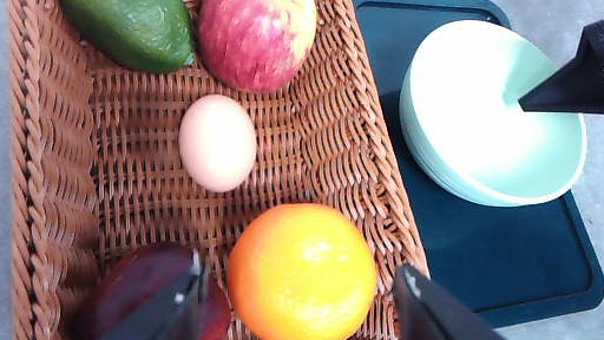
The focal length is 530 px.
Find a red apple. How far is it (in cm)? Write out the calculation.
Location: (258, 14)
Edge pixels: (201, 12), (310, 45)
Size in the image = sqrt((310 - 201)^2 + (45 - 12)^2) = 114 px
True size ≈ 6.7 cm
Depth = focal length * true size / size in the image = 530 * 6.7 / 114 = 31.1 cm
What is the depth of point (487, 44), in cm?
40.3
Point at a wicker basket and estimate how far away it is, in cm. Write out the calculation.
Location: (100, 188)
Edge pixels: (13, 168), (394, 163)
Size in the image = sqrt((394 - 13)^2 + (168 - 163)^2) = 381 px
True size ≈ 19.7 cm
Depth = focal length * true size / size in the image = 530 * 19.7 / 381 = 27.4 cm
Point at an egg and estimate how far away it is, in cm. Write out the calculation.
Location: (216, 132)
Edge pixels: (217, 95), (217, 191)
Size in the image = 191 - 95 = 96 px
True size ≈ 5.6 cm
Depth = focal length * true size / size in the image = 530 * 5.6 / 96 = 30.9 cm
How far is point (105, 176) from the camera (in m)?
0.307
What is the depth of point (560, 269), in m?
0.400
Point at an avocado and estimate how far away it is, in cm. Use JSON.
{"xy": [122, 8], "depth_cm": 29.5}
